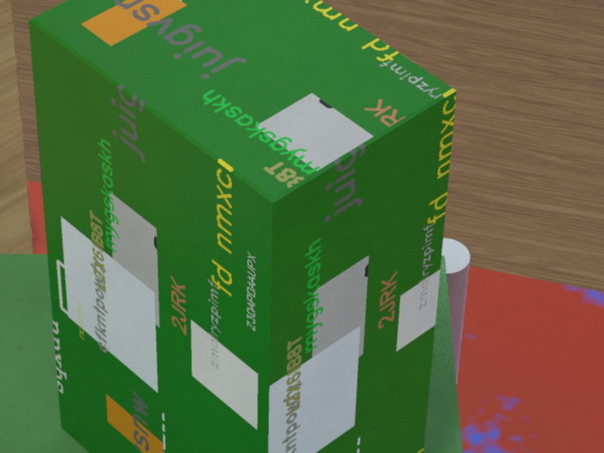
range to the point at (275,409) ... 23.4 inches
the point at (290,180) distance from viewpoint ... 21.4 inches
proximity winner the point at (556,343) vs the point at (434,0) ... the point at (556,343)
the point at (29,57) depth estimate ... 92.2 inches
distance camera to the point at (509,285) ... 43.4 inches
the point at (464,275) range from camera ... 30.1 inches
